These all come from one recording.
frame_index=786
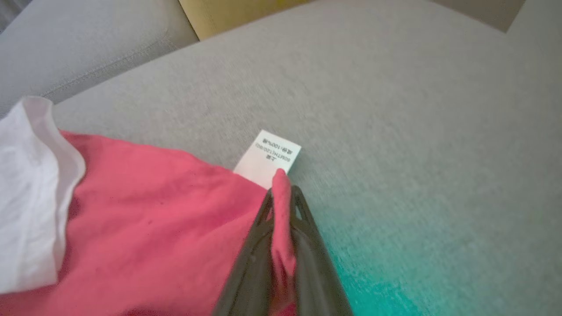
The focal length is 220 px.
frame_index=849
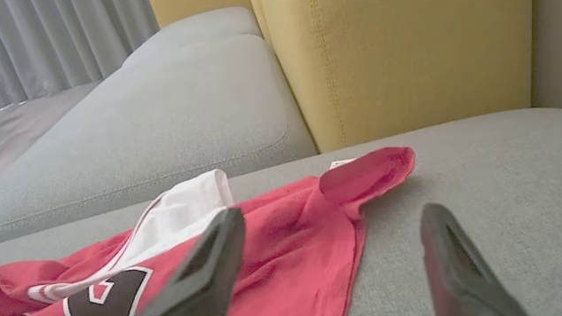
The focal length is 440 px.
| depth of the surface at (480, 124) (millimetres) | 470 |
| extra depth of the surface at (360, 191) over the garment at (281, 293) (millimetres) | 48 |
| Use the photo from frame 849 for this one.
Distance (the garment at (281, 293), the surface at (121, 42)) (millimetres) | 3827 |
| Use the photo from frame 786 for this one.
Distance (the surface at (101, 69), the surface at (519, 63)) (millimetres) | 548 |
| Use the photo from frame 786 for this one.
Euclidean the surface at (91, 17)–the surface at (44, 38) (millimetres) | 102 |
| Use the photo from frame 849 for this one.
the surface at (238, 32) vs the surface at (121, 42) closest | surface at (238, 32) |
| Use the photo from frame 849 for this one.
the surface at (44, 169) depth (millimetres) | 732 |
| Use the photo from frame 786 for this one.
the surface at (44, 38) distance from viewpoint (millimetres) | 402 |
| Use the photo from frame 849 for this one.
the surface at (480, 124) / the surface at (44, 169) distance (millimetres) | 652 |
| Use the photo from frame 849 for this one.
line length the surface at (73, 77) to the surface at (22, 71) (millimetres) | 378 |
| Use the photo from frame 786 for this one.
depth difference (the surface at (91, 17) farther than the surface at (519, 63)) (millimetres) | 256 |
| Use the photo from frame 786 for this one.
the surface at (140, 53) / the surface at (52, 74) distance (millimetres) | 156 |
